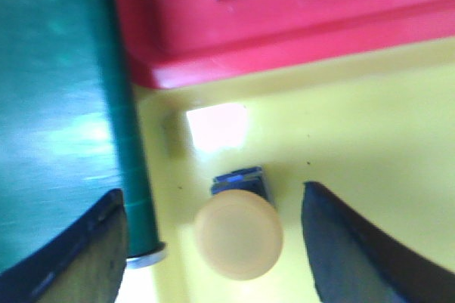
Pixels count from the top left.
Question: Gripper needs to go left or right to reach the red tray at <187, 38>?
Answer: Left.

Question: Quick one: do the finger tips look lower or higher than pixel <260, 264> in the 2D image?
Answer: Higher.

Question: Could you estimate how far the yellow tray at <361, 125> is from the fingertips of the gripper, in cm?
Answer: 14.0 cm.

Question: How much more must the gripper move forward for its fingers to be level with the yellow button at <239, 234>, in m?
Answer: 0.030 m.

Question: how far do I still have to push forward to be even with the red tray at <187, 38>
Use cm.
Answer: 14.4 cm.

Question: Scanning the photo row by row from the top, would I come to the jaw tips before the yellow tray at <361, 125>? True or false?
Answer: False.

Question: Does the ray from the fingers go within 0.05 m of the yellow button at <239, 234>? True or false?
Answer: True.

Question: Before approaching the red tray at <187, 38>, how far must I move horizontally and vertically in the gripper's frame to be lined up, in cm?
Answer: Left 1.7 cm / up 3.3 cm.

